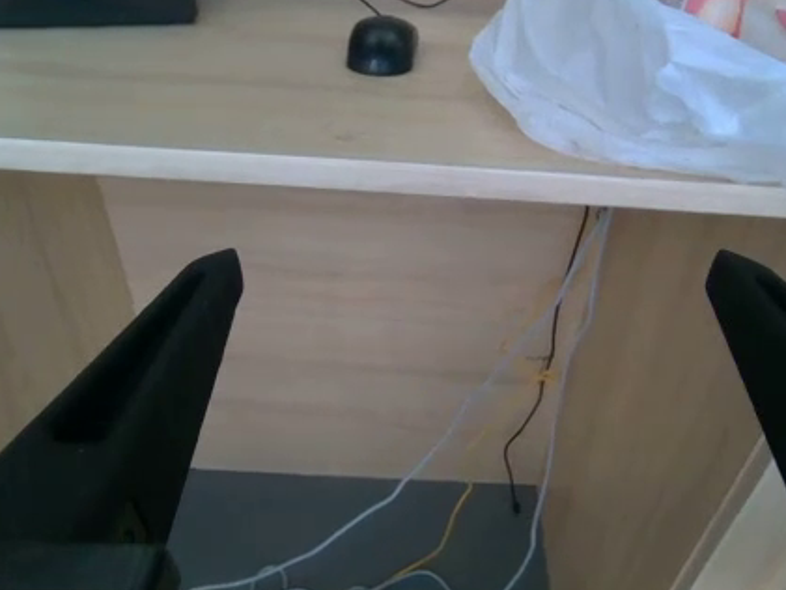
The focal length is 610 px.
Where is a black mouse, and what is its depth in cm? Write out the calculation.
Position in the image: (383, 42)
Edges: (350, 45), (415, 45)
Size in the image = 415 - 350 = 65 px
True size ≈ 4.8 cm
Distance = focal length * true size / size in the image = 610 * 4.8 / 65 = 45.0 cm
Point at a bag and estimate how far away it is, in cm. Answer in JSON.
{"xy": [781, 105], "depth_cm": 26.2}
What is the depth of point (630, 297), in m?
0.756
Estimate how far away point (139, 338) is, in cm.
10.0
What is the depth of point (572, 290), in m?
0.909
